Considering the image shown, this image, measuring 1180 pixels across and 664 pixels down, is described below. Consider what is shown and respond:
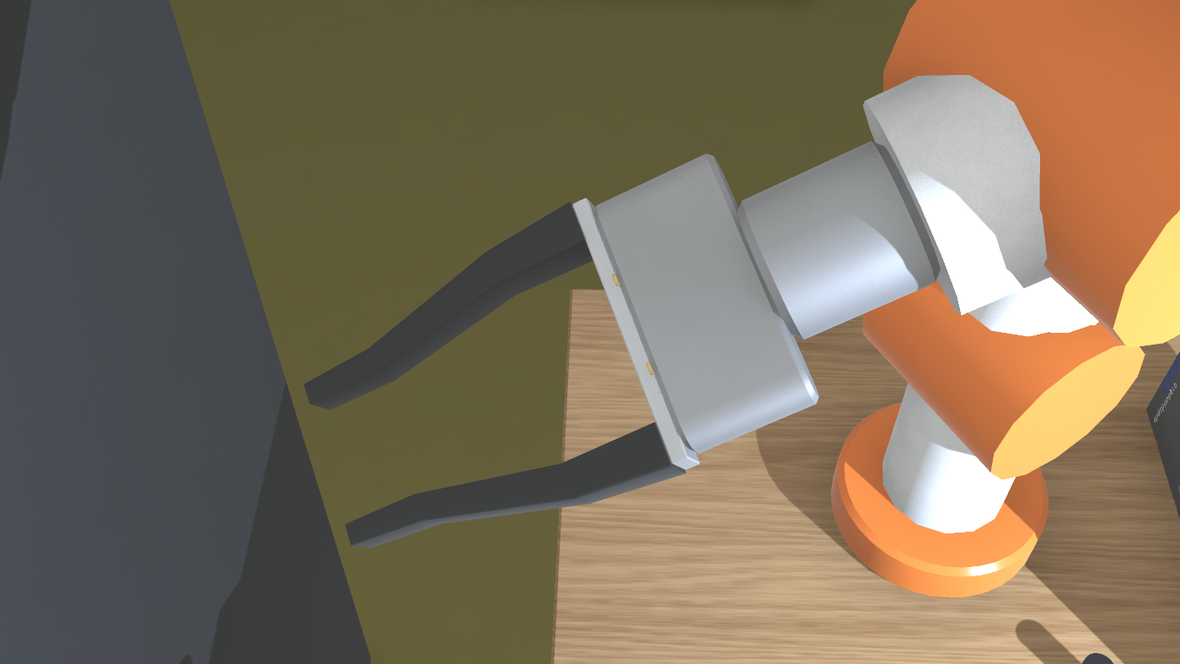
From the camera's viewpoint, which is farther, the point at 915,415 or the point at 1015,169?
the point at 915,415

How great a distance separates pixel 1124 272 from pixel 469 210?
1659mm

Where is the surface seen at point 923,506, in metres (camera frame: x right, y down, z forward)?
(0.204, 0.106, 0.771)

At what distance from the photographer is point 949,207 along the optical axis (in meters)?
0.381

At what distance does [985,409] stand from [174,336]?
0.493 meters

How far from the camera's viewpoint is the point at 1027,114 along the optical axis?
1.228 ft

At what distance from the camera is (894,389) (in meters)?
0.897

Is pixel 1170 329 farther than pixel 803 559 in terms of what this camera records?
No

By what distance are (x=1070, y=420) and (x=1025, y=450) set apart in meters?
0.031

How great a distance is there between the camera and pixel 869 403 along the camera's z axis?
2.918ft

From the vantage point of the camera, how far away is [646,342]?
0.426 metres

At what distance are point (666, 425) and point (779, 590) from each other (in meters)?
0.410

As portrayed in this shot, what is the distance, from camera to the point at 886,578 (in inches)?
31.34

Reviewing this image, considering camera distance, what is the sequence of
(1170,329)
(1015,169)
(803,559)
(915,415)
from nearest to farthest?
1. (1015,169)
2. (1170,329)
3. (915,415)
4. (803,559)

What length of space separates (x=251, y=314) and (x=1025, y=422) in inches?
23.05

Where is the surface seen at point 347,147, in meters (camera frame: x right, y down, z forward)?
(-0.396, -0.301, 2.063)

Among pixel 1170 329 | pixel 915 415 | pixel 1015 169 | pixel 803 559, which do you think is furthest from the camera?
pixel 803 559

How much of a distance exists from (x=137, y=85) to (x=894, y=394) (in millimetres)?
539

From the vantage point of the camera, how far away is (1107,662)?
738 millimetres

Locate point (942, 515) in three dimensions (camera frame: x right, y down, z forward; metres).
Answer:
(0.215, 0.112, 0.770)

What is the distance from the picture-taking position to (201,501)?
33.94 inches

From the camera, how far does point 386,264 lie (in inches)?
74.79

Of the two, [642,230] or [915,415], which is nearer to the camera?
[642,230]
